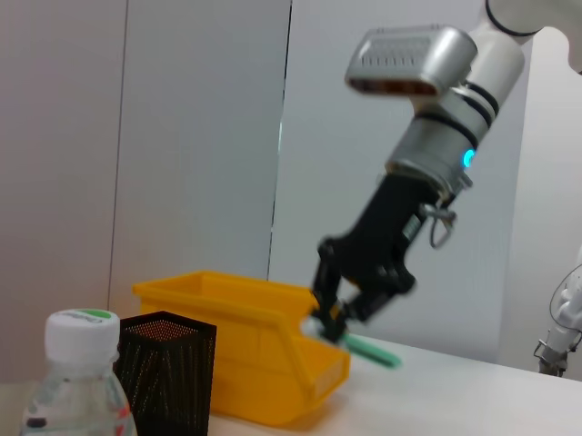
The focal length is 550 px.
As for the spot at pixel (64, 76) and the spot at pixel (181, 43), the farther away is the spot at pixel (181, 43).
When the spot at pixel (254, 155) and the spot at pixel (543, 189) are compared by distance to the camera, the closer is the spot at pixel (254, 155).
Of the spot at pixel (35, 322) and the spot at pixel (213, 14), the shallower in depth is the spot at pixel (35, 322).
The camera is separated from the spot at pixel (240, 263) by 92.3 cm.
As the crow flies, the spot at pixel (213, 14) to the spot at pixel (543, 189) is 209.9 cm.
From the spot at pixel (64, 76) to the spot at pixel (240, 263) it is 44.5 cm.
